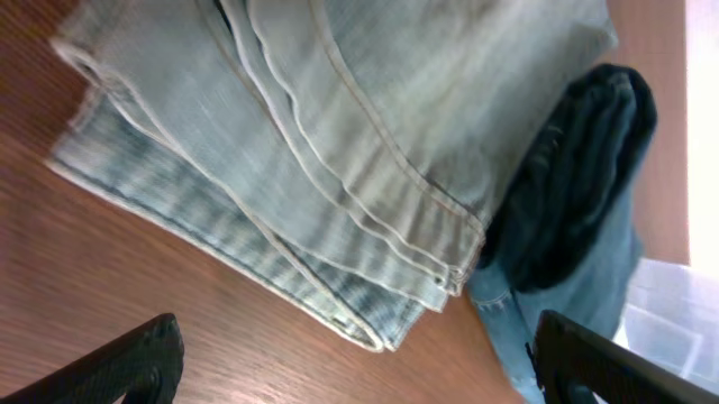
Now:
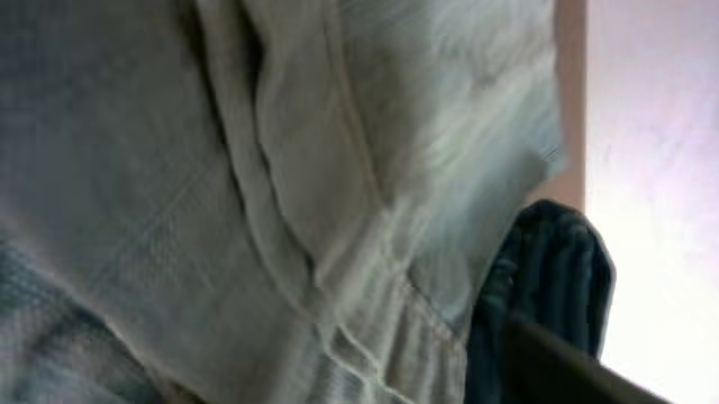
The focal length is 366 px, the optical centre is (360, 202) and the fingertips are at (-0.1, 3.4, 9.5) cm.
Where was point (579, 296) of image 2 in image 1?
[612, 150]
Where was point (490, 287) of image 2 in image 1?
[537, 149]
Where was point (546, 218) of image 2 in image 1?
[598, 81]
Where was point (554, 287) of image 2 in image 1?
[591, 145]
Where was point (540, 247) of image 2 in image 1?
[585, 111]
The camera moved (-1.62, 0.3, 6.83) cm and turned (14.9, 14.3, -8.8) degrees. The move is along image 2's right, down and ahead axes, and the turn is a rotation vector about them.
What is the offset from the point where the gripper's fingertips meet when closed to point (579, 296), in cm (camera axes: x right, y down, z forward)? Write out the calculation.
In image 1: (612, 150)
Lens distortion: small
Without the rotation = (612, 150) rotated by (-14.9, -14.3, 8.8) degrees = (494, 275)
Disparity in x = 494 - 579 = -85 px
Pixels from centre = 494 - 360 = 134 px
Depth = (focal length * move right - pixels from centre * move ahead) / disparity = (366 * (-1.62) - 134 * 6.83) / (-85) = (-592.92 - 915.22) / (-85) = -1508.14 / (-85) = 17.7 cm
Right of the camera = (x - centre x) * depth / focal length = (579 - 360) * 17.7 / 366 = 10.6 cm
Down from the camera = (y - centre y) * depth / focal length = (296 - 202) * 17.7 / 366 = 4.5 cm
From the fingertips = (right, down, depth) - fingertips = (10.6, 4.5, 17.7) - (-0.1, 3.4, 9.5) = (10.7, 1.1, 8.2) cm
If I closed now, would that point be between the fingertips? no
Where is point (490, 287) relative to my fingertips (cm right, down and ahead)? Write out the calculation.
In image 1: (537, 149)
Lens distortion: small
Without the rotation = (537, 149) rotated by (-14.9, -14.3, 8.8) degrees = (433, 264)
Disparity in x = 433 - 490 = -57 px
Pixels from centre = 433 - 360 = 73 px
Depth = (focal length * move right - pixels from centre * move ahead) / disparity = (366 * (-1.62) - 73 * 6.83) / (-57) = (-592.92 - 498.59) / (-57) = -1091.51 / (-57) = 19.1 cm
Right of the camera = (x - centre x) * depth / focal length = (490 - 360) * 19.1 / 366 = 6.8 cm
Down from the camera = (y - centre y) * depth / focal length = (287 - 202) * 19.1 / 366 = 4.4 cm
From the fingertips = (right, down, depth) - fingertips = (6.8, 4.4, 19.1) - (-0.1, 3.4, 9.5) = (6.9, 1.0, 9.6) cm
If I closed now, would that point be between the fingertips? no
